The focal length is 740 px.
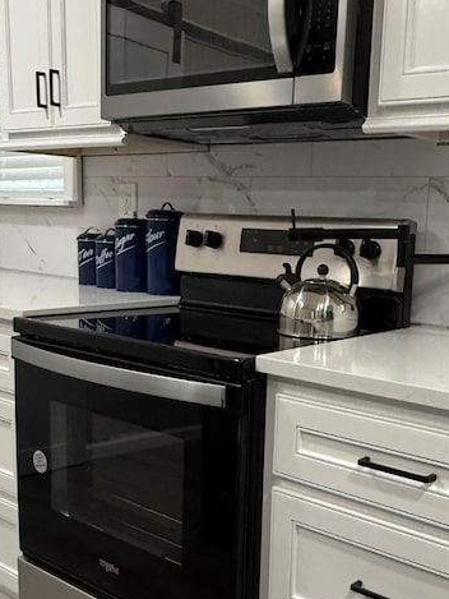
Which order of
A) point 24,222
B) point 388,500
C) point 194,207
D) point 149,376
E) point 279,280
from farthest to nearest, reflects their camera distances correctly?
point 24,222 > point 194,207 > point 279,280 > point 149,376 > point 388,500

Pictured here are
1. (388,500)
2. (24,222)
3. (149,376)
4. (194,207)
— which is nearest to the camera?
(388,500)

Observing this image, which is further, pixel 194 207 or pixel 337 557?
pixel 194 207

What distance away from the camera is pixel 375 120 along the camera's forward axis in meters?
1.58

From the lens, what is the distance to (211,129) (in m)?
1.99

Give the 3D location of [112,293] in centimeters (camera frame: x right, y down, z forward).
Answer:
(-35, -2, 243)

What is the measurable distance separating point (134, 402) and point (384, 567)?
2.04ft

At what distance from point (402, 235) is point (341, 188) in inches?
12.1

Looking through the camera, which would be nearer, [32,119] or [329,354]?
[329,354]

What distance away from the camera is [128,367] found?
5.17 feet

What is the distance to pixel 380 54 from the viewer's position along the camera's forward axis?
5.12ft

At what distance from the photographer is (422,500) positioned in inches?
45.8

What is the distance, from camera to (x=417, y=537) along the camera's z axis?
118cm

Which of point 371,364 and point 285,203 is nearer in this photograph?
point 371,364

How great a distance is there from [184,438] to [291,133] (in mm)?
878

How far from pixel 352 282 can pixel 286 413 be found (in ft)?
1.56

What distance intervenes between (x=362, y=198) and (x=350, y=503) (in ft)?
3.04

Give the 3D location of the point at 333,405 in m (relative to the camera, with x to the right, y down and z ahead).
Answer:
(0.19, 0.19, 1.28)

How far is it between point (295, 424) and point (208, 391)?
179 mm

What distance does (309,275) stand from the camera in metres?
1.89

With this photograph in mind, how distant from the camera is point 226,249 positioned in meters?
2.12

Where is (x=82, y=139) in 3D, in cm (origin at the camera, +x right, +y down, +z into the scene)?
(-41, -46, 230)

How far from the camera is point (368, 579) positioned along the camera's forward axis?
1253 millimetres
